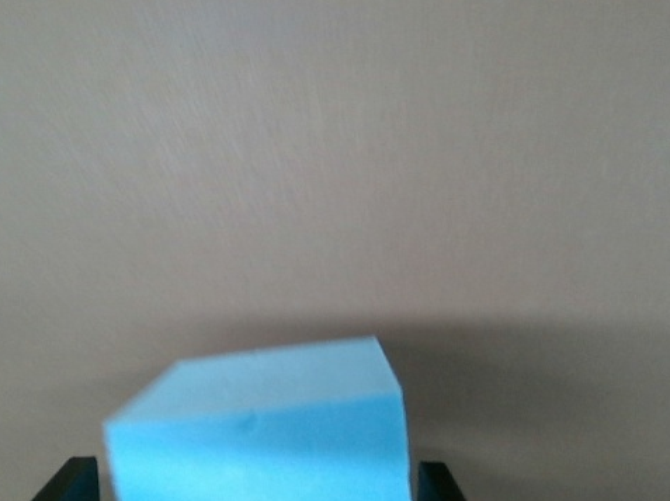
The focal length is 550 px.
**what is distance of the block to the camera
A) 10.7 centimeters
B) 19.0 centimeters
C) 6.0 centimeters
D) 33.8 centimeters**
A

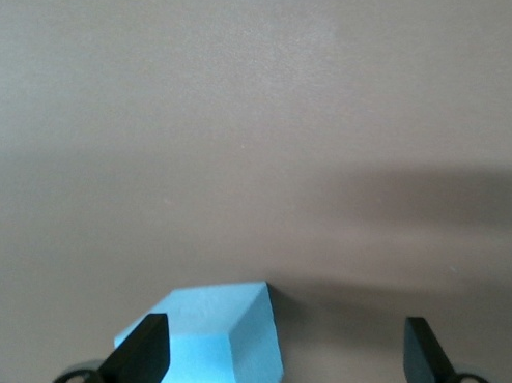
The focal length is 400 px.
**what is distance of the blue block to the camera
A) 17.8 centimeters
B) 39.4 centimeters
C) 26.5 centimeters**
A

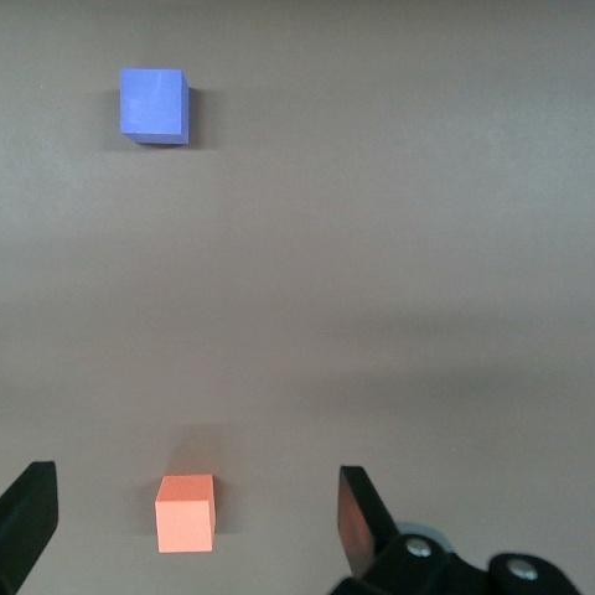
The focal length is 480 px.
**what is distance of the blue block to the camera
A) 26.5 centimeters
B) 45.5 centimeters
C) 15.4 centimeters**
B

